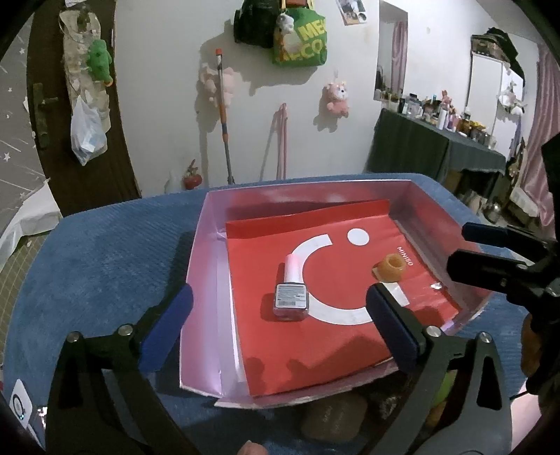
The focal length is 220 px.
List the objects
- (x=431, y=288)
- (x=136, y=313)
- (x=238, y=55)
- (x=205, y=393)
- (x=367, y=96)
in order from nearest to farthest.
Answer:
(x=205, y=393)
(x=136, y=313)
(x=431, y=288)
(x=238, y=55)
(x=367, y=96)

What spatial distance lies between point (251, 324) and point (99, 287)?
217mm

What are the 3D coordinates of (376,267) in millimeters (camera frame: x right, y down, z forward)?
(127, 57, 254)

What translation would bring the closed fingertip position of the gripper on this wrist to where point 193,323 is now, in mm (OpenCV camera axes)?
(-62, 39, 8)

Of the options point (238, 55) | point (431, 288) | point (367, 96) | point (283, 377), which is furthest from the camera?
point (367, 96)

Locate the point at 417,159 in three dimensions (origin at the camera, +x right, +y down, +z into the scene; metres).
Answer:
(0.890, -0.407, 1.134)

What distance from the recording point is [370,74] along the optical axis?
1.172 metres

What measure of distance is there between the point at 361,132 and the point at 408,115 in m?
0.408

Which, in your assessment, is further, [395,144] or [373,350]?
[395,144]

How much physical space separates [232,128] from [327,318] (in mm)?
1322

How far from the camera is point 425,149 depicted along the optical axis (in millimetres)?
1048

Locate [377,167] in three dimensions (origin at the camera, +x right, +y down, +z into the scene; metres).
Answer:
(0.793, -0.442, 1.549)

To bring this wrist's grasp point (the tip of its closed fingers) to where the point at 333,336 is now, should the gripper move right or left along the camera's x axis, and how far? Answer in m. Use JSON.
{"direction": "right", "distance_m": 0.055}

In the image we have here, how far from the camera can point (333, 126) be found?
139.5 cm

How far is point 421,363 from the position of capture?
51mm

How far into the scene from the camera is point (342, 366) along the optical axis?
0.159m

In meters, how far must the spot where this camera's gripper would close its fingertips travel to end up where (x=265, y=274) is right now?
0.120

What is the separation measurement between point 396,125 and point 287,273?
1.512m

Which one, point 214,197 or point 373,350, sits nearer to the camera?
point 373,350

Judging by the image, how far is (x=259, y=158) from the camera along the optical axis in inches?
56.87

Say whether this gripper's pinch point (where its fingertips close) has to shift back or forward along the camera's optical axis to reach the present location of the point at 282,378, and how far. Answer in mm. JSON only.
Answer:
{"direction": "forward", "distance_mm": 21}

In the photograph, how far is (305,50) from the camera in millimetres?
908

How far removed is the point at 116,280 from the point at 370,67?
5.691 ft

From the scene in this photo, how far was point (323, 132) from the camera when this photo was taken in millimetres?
1415

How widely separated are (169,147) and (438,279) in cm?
149.9

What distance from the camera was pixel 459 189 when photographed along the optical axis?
1592mm

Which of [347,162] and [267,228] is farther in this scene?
[347,162]
